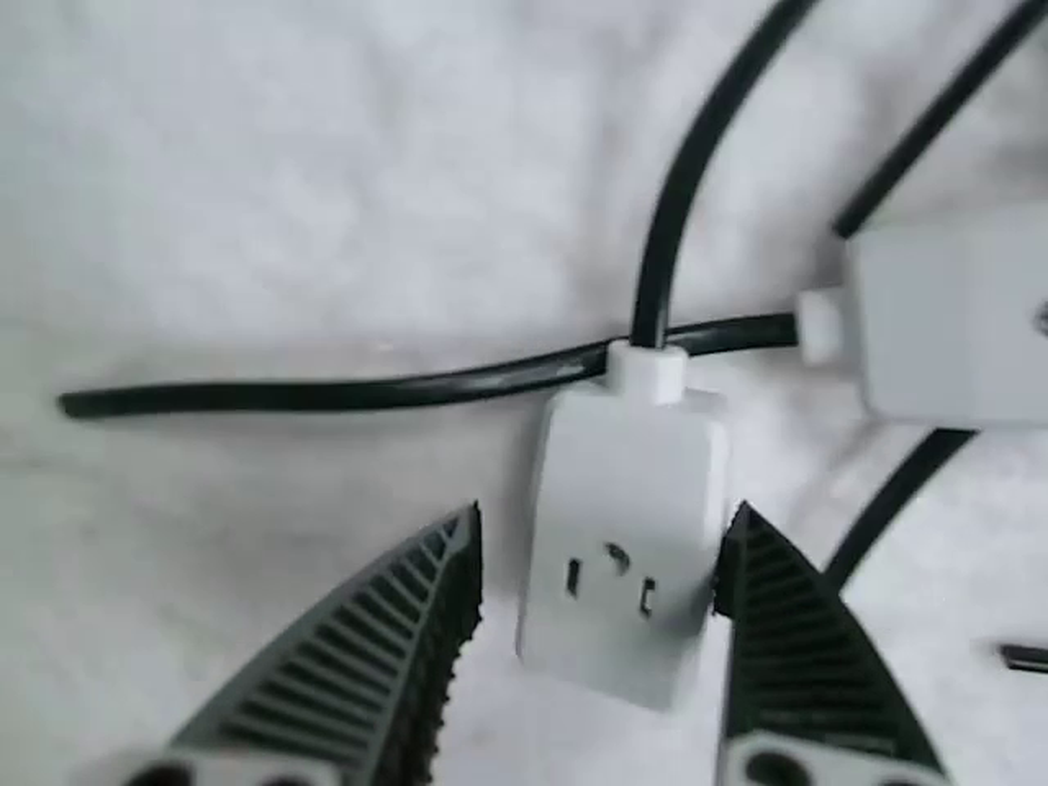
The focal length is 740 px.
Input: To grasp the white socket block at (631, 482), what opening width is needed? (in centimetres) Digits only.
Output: 2.9
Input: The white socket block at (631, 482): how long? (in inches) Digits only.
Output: 2.0
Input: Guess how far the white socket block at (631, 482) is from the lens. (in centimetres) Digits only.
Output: 11.5
